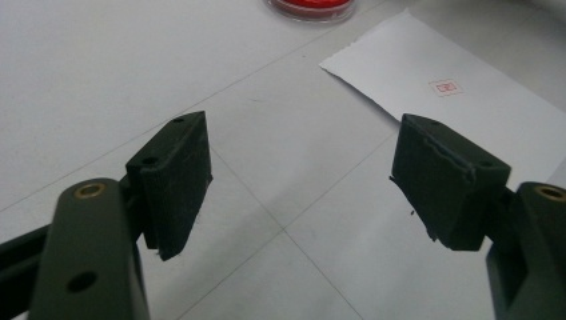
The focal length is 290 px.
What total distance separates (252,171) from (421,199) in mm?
87

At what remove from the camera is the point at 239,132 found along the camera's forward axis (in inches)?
6.63

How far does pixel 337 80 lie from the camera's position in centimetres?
19.6

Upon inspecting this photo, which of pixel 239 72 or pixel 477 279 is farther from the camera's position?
pixel 239 72

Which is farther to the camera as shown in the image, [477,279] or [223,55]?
[223,55]

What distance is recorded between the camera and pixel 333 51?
211 millimetres

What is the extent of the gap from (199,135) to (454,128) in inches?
6.31

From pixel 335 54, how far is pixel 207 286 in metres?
0.171

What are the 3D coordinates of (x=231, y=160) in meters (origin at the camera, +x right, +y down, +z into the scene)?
(-0.028, 0.000, 0.158)

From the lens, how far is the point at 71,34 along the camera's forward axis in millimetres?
199

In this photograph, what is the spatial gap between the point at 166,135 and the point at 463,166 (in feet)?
0.278

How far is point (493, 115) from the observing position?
0.625 feet

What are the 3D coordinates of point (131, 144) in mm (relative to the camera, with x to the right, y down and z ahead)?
(-83, -9, 159)

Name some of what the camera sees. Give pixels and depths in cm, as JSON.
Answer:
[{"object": "paper", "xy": [467, 94], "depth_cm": 19.9}]

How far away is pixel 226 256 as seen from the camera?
0.132 metres

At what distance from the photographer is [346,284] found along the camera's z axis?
5.13 inches

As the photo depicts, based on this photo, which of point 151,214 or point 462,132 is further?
point 462,132

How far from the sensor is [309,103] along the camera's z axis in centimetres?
18.4
